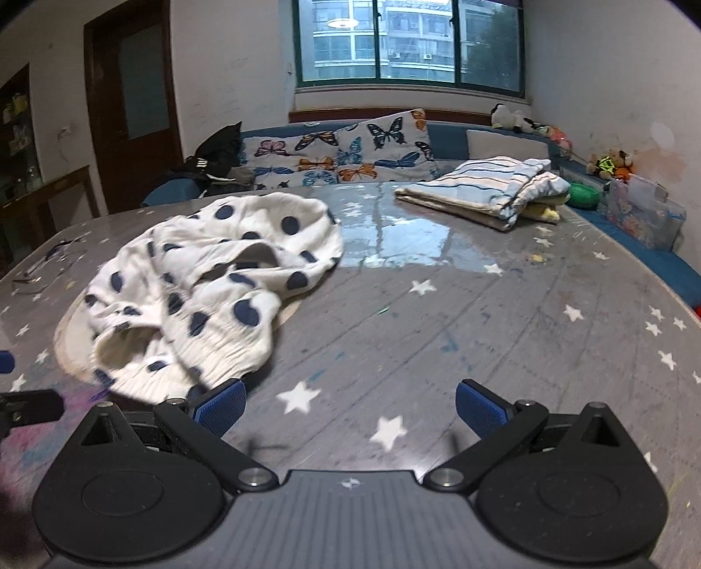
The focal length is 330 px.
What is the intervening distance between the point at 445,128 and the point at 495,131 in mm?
331

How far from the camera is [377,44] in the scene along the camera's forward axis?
80.39 inches

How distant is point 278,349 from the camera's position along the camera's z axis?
226 millimetres

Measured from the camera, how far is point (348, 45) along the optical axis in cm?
205.8

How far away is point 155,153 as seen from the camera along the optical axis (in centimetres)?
199.0

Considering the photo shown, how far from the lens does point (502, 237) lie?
0.376 metres

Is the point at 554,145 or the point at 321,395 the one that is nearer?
the point at 321,395

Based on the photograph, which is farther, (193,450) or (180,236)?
(180,236)

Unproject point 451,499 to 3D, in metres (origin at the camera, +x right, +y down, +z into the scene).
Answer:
(0.018, 0.036, 0.050)

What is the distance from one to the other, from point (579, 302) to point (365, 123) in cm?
177.7

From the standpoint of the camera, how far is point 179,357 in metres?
0.189

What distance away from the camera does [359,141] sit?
1711 millimetres

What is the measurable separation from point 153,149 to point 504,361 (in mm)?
2716

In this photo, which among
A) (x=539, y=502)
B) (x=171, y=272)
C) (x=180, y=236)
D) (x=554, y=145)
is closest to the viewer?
(x=539, y=502)

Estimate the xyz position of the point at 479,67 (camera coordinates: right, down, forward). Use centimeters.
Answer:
(109.7, -202.5, 206.8)

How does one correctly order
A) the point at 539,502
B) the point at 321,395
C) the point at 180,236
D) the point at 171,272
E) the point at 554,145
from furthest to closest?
the point at 554,145, the point at 180,236, the point at 171,272, the point at 321,395, the point at 539,502

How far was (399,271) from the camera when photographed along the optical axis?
1.012 feet

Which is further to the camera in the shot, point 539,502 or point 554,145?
point 554,145

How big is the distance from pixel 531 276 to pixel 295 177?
1676 millimetres

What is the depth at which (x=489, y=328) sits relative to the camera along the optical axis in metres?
0.234

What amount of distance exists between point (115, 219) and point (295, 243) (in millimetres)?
531

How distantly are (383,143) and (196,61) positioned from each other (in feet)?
4.618

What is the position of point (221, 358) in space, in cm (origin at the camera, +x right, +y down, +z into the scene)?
(-7.8, 3.3, 18.3)
